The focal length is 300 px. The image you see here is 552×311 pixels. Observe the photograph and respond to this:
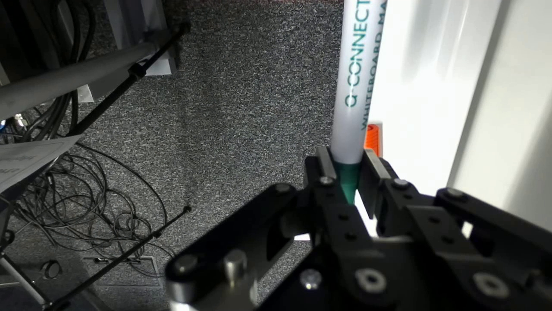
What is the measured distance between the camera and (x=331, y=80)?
36.10 inches

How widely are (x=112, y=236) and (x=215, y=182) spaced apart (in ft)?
1.813

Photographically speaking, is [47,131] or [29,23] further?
[29,23]

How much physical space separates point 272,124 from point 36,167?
0.689m

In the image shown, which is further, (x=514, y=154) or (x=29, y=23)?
(x=29, y=23)

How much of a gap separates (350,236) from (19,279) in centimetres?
72.3

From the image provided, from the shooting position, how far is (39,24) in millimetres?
638

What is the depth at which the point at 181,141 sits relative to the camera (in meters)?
1.044

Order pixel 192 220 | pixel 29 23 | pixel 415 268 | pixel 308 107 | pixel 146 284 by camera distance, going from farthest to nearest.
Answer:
1. pixel 146 284
2. pixel 192 220
3. pixel 308 107
4. pixel 29 23
5. pixel 415 268

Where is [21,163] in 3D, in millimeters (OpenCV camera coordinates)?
(-349, 11, 412)

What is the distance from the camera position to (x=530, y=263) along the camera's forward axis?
3.81 inches

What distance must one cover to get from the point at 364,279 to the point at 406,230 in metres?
0.042

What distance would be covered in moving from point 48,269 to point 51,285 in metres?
0.139

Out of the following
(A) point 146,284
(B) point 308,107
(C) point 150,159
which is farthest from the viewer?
(A) point 146,284

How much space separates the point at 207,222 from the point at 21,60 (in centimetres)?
80.8

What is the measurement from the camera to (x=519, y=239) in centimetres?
9.8

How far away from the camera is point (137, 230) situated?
1250 mm

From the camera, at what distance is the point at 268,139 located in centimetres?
102.3

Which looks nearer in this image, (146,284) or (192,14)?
(192,14)

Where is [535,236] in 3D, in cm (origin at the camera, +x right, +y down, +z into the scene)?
(8.8, 2.7, 9.8)

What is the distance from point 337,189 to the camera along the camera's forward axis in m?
0.126

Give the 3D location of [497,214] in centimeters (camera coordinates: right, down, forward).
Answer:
(8.4, 2.2, 11.0)

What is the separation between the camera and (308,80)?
3.020 feet
